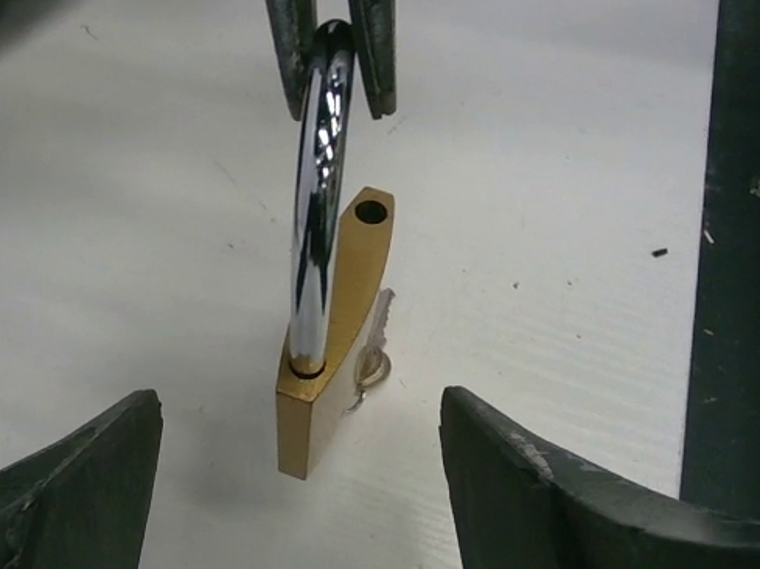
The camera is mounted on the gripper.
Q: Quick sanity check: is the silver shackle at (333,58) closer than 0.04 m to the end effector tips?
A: no
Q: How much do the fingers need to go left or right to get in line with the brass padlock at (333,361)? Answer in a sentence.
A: The side offset from the fingertips to the brass padlock at (333,361) works out to 0.008 m to the right.
